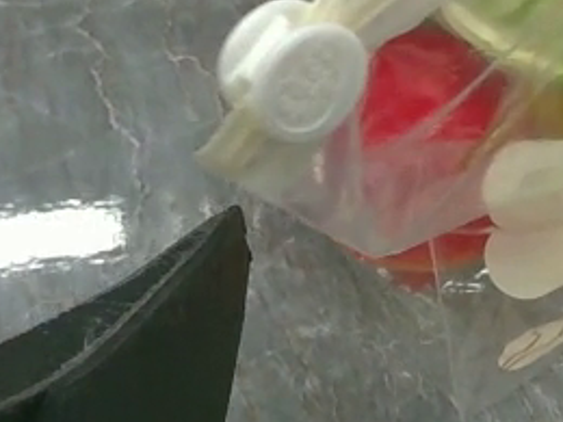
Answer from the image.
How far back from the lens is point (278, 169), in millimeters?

118

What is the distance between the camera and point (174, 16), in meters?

0.304

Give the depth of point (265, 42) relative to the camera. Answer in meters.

0.107

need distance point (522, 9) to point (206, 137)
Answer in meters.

0.175

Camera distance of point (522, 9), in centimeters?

13.2

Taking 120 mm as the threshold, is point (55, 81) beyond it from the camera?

Yes.

